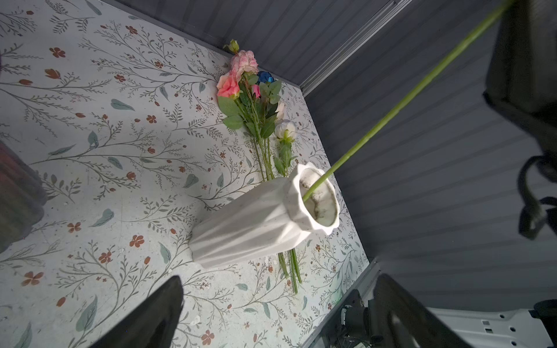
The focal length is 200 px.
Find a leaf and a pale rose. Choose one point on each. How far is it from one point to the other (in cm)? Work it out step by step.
Leaf: at (84, 324), depth ~ 21.8 cm
Pale rose: at (244, 63), depth ~ 48.1 cm
Difference across the image ~ 43.4 cm
Depth difference = 48.1 - 21.8 = 26.3 cm
Straight-line distance = sqrt(difference across the image**2 + depth difference**2) = sqrt(43.4**2 + 26.3**2) = 50.7 cm
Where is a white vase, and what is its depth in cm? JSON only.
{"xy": [265, 221], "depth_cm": 19.6}
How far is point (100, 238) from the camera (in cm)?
25.2
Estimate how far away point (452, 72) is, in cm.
56.7
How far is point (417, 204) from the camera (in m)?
0.642
